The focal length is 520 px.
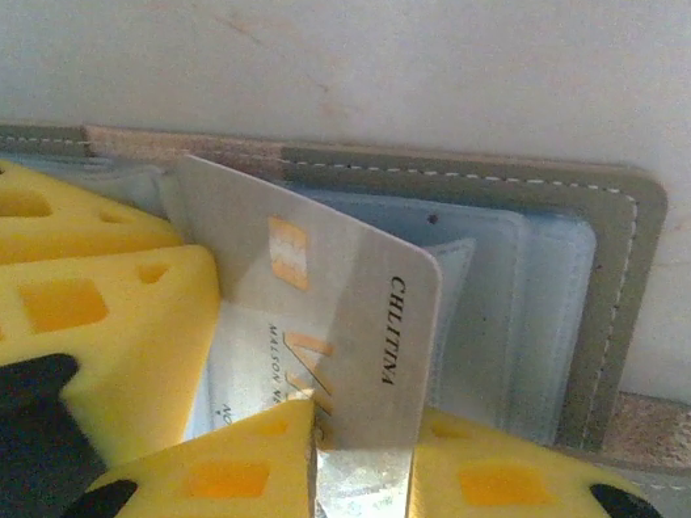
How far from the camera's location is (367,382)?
0.09 m

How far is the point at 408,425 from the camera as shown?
3.26 inches

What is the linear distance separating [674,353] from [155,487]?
80 mm

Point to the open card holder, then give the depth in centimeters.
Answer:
(606,269), 7.9 centimeters

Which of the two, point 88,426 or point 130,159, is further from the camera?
point 130,159

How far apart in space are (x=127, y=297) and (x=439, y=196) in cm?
5.1

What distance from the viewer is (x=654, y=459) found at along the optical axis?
0.298 ft

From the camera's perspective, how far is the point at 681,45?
6.3 cm

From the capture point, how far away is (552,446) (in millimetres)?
96

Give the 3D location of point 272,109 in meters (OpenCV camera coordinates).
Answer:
(-0.012, -0.025, 0.086)

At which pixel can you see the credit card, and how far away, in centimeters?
[331, 321], 8.7 centimeters

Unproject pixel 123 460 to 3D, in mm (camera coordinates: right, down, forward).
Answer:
(-32, 29, 75)

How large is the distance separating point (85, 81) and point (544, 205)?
8.5 centimetres

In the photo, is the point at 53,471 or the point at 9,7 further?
the point at 9,7

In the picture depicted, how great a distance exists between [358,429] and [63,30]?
3.52 inches

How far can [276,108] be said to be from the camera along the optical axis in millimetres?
86

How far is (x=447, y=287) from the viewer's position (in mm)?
85

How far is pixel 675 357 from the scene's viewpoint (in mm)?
83
